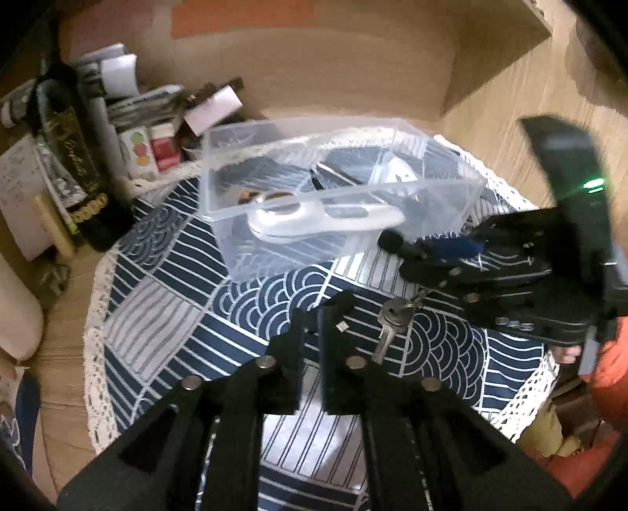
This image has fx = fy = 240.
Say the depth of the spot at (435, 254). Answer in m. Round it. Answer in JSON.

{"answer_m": 0.18}

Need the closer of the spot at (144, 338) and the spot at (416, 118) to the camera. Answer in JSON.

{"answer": "spot at (144, 338)"}

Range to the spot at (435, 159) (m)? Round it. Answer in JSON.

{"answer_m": 0.25}

